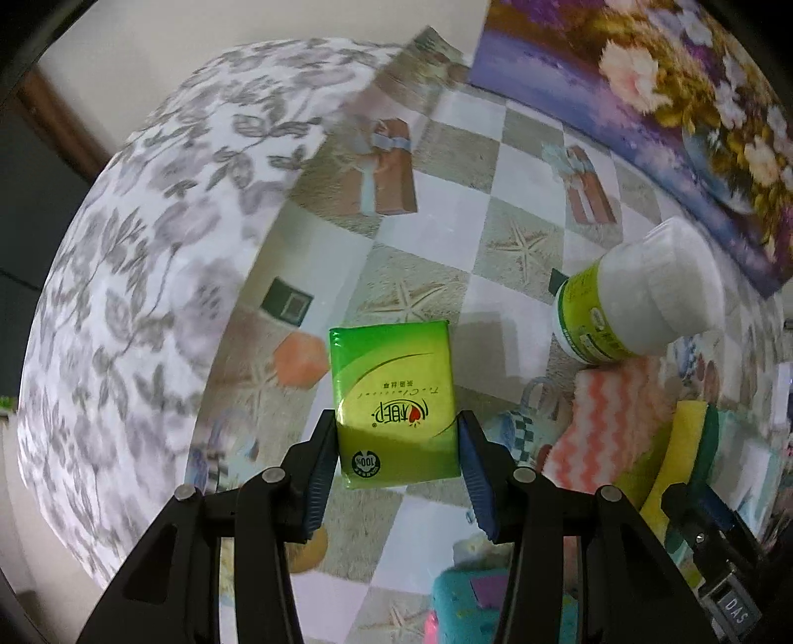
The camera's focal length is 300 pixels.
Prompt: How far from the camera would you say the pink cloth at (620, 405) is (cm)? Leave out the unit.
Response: 13.3

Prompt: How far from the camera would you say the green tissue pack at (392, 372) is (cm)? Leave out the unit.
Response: 11.1

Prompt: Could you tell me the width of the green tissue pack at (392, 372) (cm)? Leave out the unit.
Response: 4.4

